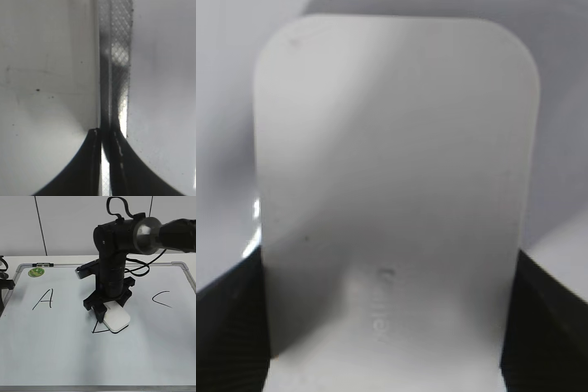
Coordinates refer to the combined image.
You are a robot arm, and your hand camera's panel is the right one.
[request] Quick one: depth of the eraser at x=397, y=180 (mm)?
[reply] The eraser at x=397, y=180 sits about 90 mm away.
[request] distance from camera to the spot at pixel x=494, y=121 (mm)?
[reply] Close to 86 mm.
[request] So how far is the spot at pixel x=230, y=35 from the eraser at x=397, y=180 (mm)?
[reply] Around 70 mm, point to point.
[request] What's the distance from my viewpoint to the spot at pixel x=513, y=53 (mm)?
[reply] Close to 83 mm.
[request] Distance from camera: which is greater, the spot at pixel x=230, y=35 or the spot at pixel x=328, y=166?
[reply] The spot at pixel x=230, y=35 is further.
